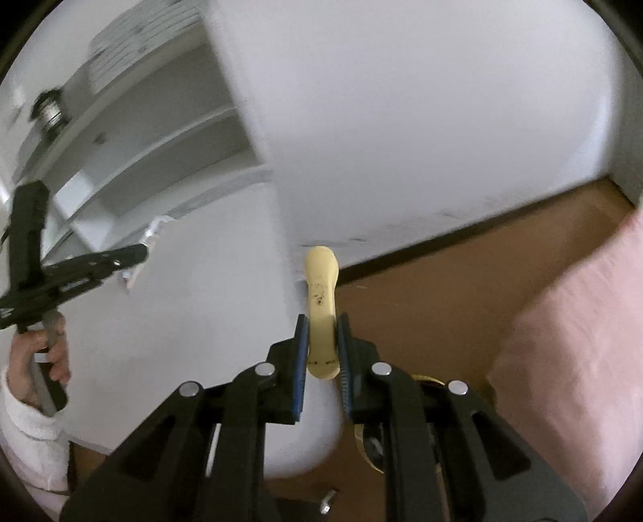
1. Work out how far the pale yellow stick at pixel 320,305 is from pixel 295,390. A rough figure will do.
Roughly 6 cm.
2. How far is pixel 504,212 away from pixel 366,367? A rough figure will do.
Roughly 127 cm.
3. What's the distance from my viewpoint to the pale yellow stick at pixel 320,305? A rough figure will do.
Roughly 12 cm.
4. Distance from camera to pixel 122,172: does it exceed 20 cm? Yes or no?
Yes.
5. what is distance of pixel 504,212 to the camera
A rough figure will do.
Roughly 95 cm.
